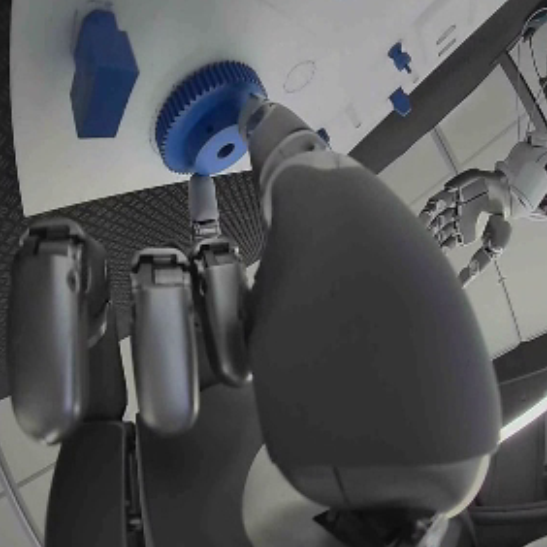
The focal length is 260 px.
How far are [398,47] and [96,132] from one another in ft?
0.714

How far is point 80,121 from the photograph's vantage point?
54 millimetres

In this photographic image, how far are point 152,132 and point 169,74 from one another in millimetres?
30

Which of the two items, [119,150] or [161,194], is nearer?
[119,150]

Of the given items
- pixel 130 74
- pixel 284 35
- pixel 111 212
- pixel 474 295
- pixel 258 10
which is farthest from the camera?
pixel 474 295

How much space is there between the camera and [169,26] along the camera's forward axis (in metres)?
0.069

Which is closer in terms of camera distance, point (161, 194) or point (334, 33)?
point (334, 33)

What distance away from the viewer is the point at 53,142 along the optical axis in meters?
0.076

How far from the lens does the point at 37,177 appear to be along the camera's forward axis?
83 mm

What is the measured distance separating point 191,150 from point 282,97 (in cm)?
7.4

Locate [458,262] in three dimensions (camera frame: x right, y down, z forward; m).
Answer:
(1.037, -0.017, 1.267)

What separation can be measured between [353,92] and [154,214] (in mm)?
192

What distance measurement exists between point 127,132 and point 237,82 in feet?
0.176

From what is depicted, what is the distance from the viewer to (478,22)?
191 millimetres

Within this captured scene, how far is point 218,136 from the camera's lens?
0.111 m

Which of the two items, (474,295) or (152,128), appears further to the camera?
(474,295)

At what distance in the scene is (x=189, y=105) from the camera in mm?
95

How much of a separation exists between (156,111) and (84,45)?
5.2cm

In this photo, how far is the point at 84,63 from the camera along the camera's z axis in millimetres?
49

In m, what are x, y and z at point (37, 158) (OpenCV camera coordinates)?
(-0.095, -0.033, 0.075)

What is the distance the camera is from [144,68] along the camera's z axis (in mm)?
77

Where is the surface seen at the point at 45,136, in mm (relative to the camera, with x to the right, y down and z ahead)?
(-87, -38, 70)

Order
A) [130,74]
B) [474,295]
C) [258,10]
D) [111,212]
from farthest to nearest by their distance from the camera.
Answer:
[474,295] > [111,212] > [258,10] > [130,74]
